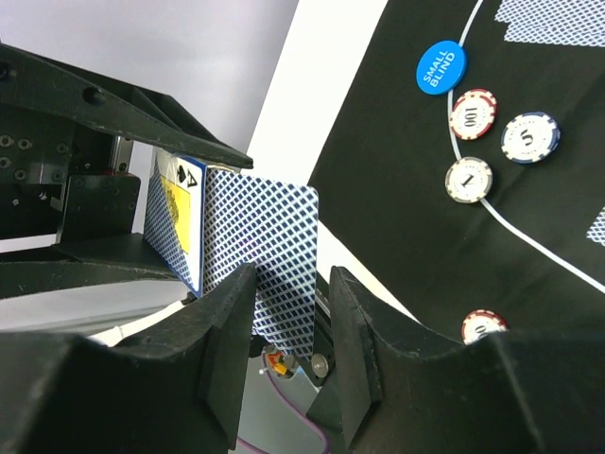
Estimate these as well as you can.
Which is closer to the gripper's fingertips, the blue disc at (440,71) or the red-edged chip at (482,322)? -> The red-edged chip
Along the horizontal axis, does the gripper sit right of the poker chip at (532,134)? Answer yes or no. -> No
Determine whether a 70 mm forward translation of the gripper leaves the fingertips short of the point level with the poker chip at (532,134). Answer yes or no. -> Yes
Vertically in the image, from the red-edged chip at (482,322) to the poker chip at (532,134): up or down? -> Up
